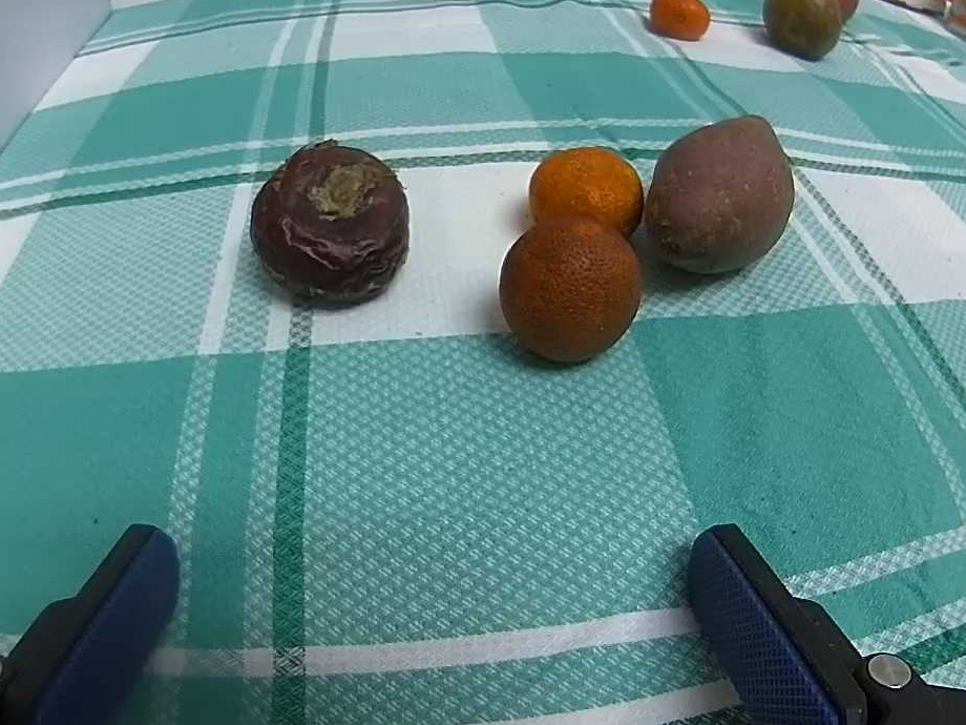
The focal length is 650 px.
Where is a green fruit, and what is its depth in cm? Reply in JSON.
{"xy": [800, 12], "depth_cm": 27.5}
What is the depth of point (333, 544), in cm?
11.5
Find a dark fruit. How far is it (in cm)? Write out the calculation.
Position in the image: (328, 225)
Opposite edges: (268, 181), (398, 268)
Size in pixels = √((398 − 268)² + (268 − 181)²) = 156 px
Physical size ≈ 3.9 cm
Distance = focal length × physical size ÷ size in pixels = 650 × 3.9 ÷ 156 = 16.2 cm
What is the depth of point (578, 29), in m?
0.295
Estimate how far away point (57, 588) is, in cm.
10.7
